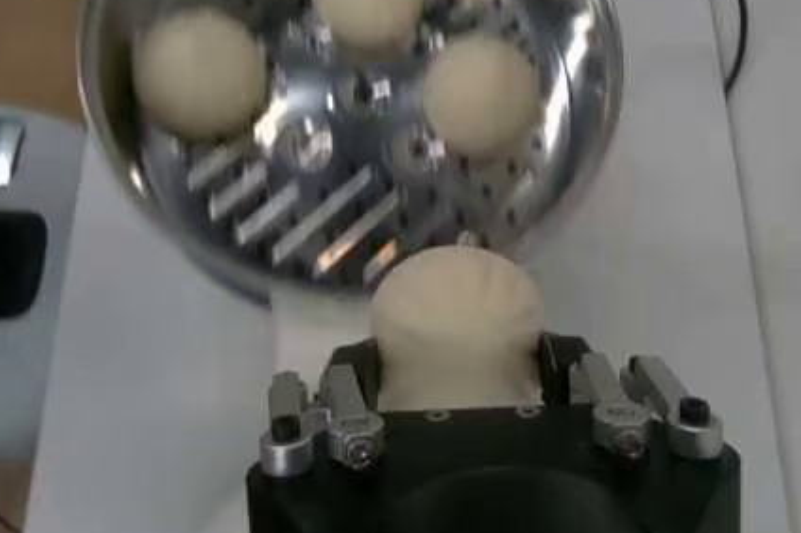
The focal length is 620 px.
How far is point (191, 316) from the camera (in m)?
0.494
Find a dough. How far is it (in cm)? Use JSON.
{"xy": [199, 67], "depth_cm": 35.3}
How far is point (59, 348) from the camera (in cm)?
47.2
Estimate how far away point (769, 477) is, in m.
0.522
